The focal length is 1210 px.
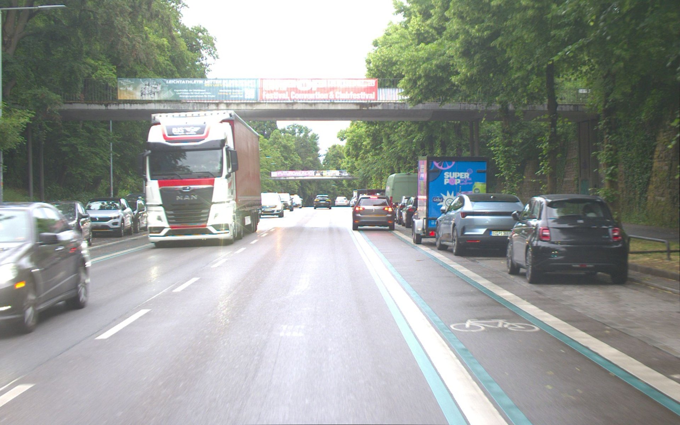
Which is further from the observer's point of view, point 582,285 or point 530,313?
point 582,285

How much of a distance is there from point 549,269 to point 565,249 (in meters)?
0.46

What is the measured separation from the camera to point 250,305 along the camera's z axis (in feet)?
54.5

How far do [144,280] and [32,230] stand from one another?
5.63 m

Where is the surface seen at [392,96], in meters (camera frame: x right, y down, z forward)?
(2.52, -5.13, 56.36)

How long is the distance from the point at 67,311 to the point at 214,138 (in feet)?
67.6

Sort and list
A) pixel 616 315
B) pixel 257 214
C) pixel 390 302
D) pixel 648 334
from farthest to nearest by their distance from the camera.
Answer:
pixel 257 214 > pixel 390 302 > pixel 616 315 > pixel 648 334

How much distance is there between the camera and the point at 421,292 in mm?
18752

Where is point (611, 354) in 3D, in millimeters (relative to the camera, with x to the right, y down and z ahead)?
(2622, 1394, 11618)

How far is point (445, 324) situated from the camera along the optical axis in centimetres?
1409

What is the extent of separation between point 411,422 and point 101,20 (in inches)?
1589

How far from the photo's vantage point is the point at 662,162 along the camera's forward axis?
4546 centimetres

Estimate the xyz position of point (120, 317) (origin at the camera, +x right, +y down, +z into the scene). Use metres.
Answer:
(-2.69, 1.35, 15.05)

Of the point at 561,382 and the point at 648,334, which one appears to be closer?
the point at 561,382

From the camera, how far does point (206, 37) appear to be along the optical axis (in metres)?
71.6

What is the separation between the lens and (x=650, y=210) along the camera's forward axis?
46.3 meters

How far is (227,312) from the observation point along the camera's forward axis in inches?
607

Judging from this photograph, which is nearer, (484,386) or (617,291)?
(484,386)

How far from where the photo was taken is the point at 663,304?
56.8 ft

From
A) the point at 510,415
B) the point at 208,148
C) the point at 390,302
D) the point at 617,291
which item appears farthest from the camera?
the point at 208,148

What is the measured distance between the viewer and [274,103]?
5153 cm

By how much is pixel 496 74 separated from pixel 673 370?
28.5 metres

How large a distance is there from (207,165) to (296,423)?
99.6 feet
